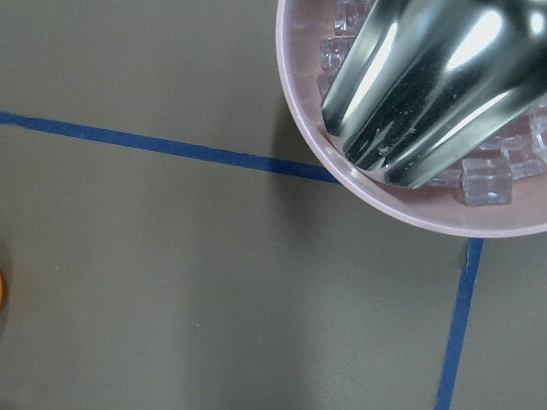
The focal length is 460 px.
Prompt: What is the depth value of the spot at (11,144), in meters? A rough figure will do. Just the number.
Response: 0.35

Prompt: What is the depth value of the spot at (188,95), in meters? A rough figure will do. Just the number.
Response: 0.33

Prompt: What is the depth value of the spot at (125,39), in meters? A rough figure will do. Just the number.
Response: 0.34

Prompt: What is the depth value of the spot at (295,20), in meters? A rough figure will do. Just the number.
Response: 0.25

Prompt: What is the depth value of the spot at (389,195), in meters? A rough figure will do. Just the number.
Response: 0.26

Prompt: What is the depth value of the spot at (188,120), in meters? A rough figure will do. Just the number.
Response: 0.33

